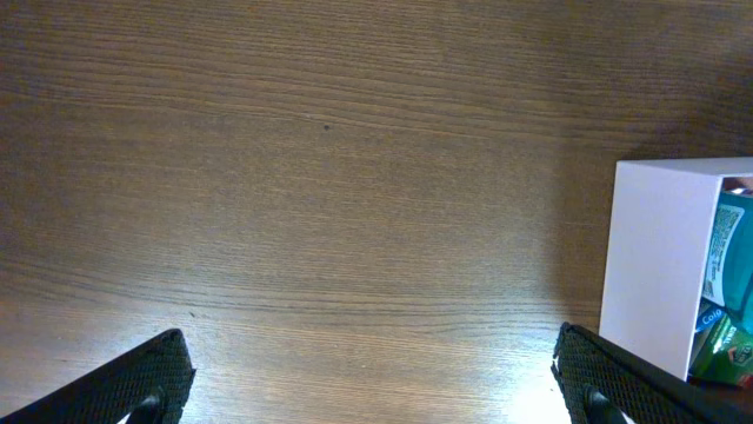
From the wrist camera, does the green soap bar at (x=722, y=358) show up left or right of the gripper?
Pretty sure it's right.
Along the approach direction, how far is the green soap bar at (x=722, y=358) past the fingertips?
Roughly 0.148 m ahead of the tips.
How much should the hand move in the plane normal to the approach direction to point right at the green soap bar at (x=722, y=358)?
Shift 0.272 m to the right and 0.162 m down.
